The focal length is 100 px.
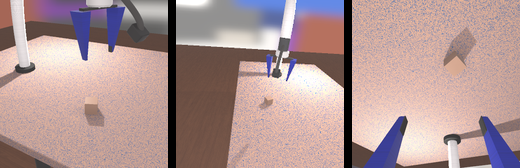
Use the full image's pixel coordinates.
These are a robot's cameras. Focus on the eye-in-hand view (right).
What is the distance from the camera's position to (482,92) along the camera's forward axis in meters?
0.323

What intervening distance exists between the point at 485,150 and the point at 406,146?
1.619 ft

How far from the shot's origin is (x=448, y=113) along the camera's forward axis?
397 mm

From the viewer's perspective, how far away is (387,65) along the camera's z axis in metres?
0.281

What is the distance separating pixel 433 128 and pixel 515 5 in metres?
0.491

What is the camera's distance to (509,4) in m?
0.186

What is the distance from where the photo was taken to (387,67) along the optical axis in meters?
0.284

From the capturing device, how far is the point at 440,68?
27.7 cm

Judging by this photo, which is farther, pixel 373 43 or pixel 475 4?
pixel 373 43

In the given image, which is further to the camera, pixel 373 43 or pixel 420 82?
pixel 420 82

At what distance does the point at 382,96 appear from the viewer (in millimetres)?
353

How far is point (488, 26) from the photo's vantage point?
211 mm

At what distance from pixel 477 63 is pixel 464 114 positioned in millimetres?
227

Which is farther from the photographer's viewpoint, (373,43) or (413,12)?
(373,43)

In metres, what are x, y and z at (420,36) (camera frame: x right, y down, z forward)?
(-0.035, -0.111, 0.231)

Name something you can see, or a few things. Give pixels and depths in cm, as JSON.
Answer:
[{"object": "cube", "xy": [454, 63], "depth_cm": 22.6}]

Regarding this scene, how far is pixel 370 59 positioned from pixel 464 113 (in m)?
0.368

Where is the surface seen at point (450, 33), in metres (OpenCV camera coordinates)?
(0.033, -0.116, 0.224)
